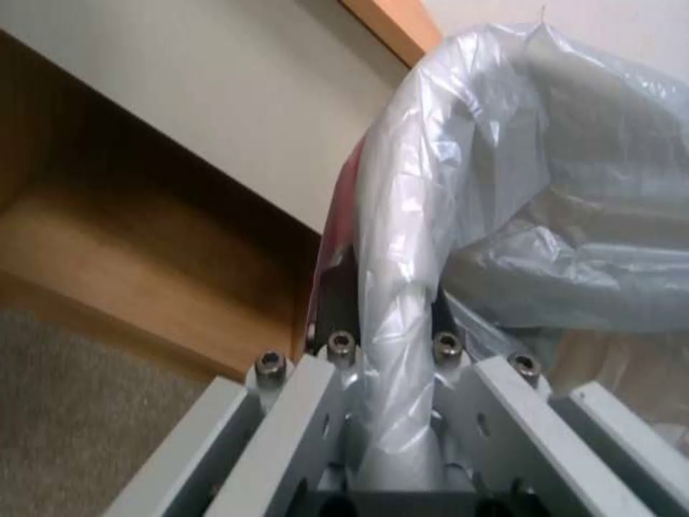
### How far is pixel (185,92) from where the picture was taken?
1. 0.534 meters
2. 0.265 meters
2. 0.265 meters

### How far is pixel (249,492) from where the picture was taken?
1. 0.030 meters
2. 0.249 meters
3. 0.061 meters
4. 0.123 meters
3. 0.061 meters

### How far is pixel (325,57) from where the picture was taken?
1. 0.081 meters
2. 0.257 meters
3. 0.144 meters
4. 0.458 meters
2. 0.257 meters

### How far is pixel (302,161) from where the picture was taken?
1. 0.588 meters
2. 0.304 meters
2. 0.304 meters

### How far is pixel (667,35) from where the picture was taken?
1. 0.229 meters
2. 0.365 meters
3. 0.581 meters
3. 0.581 meters

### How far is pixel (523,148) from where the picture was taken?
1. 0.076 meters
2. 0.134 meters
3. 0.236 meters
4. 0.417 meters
2. 0.134 meters

